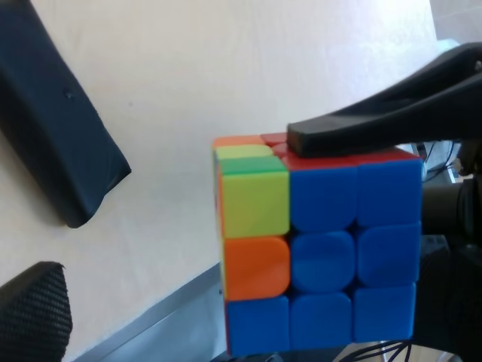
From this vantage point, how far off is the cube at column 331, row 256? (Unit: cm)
Estimated at 13.0 centimeters.
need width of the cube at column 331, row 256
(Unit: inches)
Looks like 0.7 inches.
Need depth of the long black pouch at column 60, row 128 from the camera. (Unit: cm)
Maybe 33.8 centimeters.
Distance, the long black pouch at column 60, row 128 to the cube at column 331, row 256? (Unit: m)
It comes to 0.269 meters.
